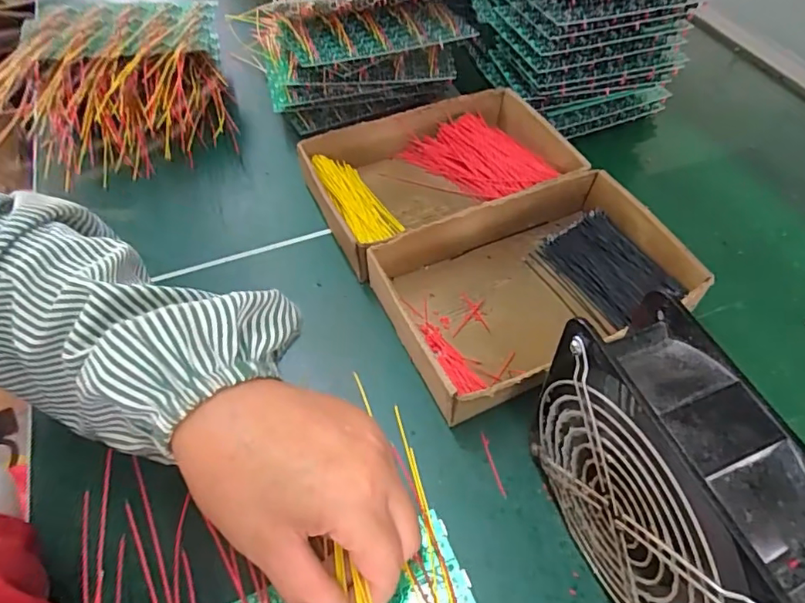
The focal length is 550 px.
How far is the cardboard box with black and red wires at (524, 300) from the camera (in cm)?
43.0
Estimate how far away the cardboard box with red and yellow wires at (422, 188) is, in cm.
50.4
